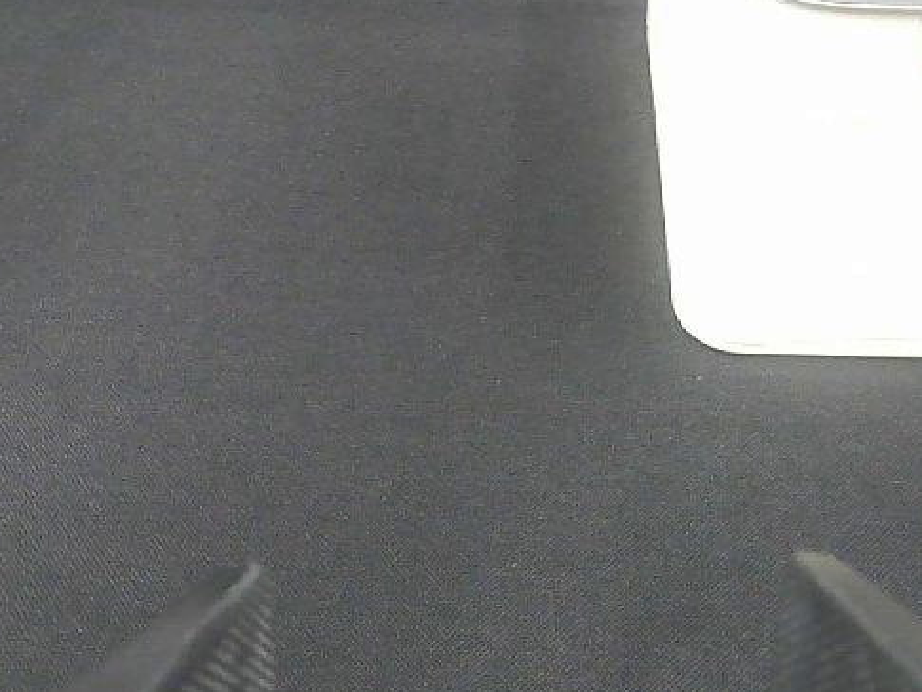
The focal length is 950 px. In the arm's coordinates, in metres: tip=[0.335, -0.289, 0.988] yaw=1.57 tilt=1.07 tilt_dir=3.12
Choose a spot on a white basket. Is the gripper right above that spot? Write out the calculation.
White basket: pixel (888, 170)
Going straight down, the gripper lands: below the picture
Gap right in the picture ≈ 0.153 m
Gap up in the picture ≈ 0.244 m
Picture right, in the arm's axes = (cos(yaw), sin(yaw)) = (cos(1.57), sin(1.57)) = (0.001, 1.000)
Picture up, in the arm's axes = (-sin(yaw), cos(yaw)) = (-1.000, 0.001)
Move = gap right × picture right + gap up × picture up = 0.153 × (0.001, 1.000) + 0.244 × (-1.000, 0.001) = (-0.244, 0.153) m
Goal = tip + move = (0.335, -0.289) + (-0.244, 0.153) = (0.091, -0.136) m
Distance to move = √((-0.244)² + 0.153²) = 0.288 m
Lined up (within 0.02 m)? 0.288 ≥ 0.02, so no
